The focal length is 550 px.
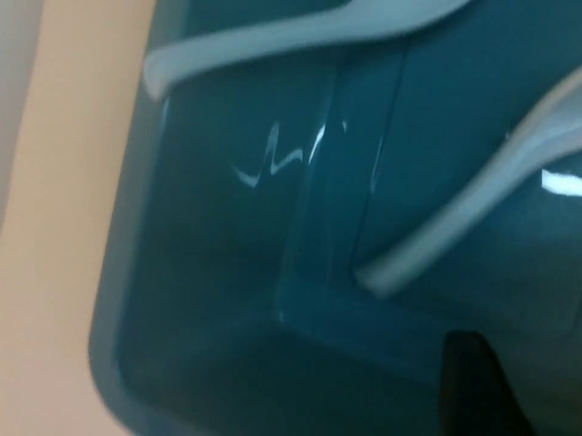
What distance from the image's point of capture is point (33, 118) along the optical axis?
32.8 centimetres

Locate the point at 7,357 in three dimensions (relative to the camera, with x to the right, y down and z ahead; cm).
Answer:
(-16.7, 8.3, 34.1)

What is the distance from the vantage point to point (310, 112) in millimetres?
255

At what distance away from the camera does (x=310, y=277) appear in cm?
26.8

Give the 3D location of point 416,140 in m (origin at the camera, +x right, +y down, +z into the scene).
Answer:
(0.057, -0.035, 0.245)

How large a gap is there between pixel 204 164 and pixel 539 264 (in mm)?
142

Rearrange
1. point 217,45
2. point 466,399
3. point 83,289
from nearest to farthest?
point 466,399 → point 217,45 → point 83,289

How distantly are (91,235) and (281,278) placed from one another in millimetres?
107

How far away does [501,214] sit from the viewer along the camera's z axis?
0.758 feet

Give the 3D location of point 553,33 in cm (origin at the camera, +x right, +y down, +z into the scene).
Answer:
(10.6, -7.5, 21.7)

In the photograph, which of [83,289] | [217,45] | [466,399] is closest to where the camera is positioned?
[466,399]

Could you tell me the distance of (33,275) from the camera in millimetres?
325

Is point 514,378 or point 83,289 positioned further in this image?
point 83,289

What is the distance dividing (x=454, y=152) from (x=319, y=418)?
0.408 feet

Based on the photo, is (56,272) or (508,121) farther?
(56,272)

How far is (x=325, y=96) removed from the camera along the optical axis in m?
0.262

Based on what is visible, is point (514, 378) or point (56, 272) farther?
point (56, 272)

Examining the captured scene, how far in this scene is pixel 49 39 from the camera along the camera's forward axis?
0.321m

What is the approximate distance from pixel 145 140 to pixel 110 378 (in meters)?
0.086

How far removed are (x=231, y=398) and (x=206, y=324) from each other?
0.040 metres

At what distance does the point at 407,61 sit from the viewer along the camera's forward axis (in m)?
0.249

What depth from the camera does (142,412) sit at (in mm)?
200

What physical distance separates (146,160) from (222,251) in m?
0.058
